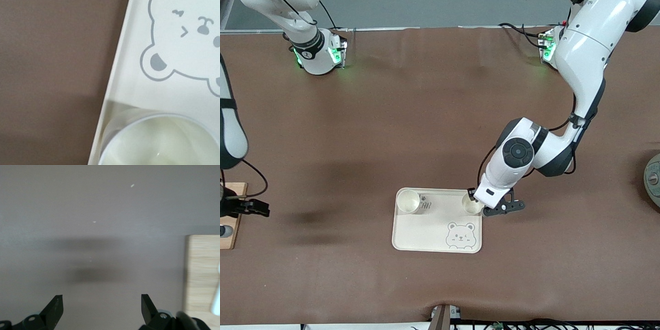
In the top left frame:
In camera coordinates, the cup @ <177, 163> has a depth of 21.3 centimeters.
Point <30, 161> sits 22.2 centimeters from the camera.
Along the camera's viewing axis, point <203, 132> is 19.7 centimeters out.
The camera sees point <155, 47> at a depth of 22.3 centimeters.
